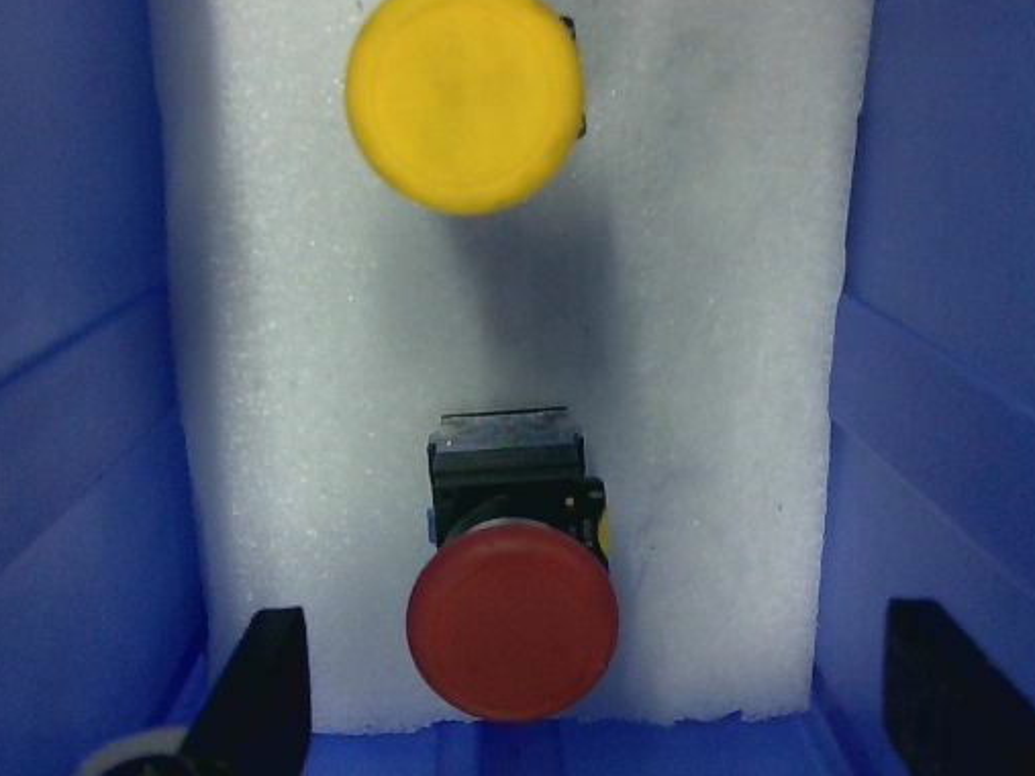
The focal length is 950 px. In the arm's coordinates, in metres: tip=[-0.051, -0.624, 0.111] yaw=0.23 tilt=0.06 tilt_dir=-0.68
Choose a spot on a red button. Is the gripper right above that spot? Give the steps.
Red button: pixel (513, 617)
Where the gripper would land: (584, 606)
Offset right in the picture ≈ -0.013 m
Offset up in the picture ≈ -0.001 m
Picture right, in the arm's axes = (cos(yaw), sin(yaw)) = (cos(0.23), sin(0.23)) = (0.974, 0.228)
Picture up, in the arm's axes = (-sin(yaw), cos(yaw)) = (-0.228, 0.974)
Move = offset right × picture right + offset up × picture up = -0.013 × (0.974, 0.228) + (-0.001) × (-0.228, 0.974) = (-0.012, -0.004) m
New position = tip + move = (-0.051, -0.624) + (-0.012, -0.004) = (-0.063, -0.628) m
Length of the move = √((-0.012)² + (-0.004)²) = 0.013 m
Lined up (within 0.02 m)? 0.013 < 0.02, so yes
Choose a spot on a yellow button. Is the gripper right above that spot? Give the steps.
Yellow button: pixel (462, 70)
Where the gripper would land: (584, 606)
Offset right in the picture ≈ -0.018 m
Offset up in the picture ≈ 0.093 m
Picture right, in the arm's axes = (cos(yaw), sin(yaw)) = (cos(0.23), sin(0.23)) = (0.974, 0.228)
Picture up, in the arm's axes = (-sin(yaw), cos(yaw)) = (-0.228, 0.974)
Move = offset right × picture right + offset up × picture up = -0.018 × (0.974, 0.228) + 0.093 × (-0.228, 0.974) = (-0.039, 0.086) m
New position = tip + move = (-0.051, -0.624) + (-0.039, 0.086) = (-0.090, -0.538) m
Length of the move = √((-0.039)² + 0.086²) = 0.094 m
Lined up (within 0.02 m)? 0.094 ≥ 0.02, so no
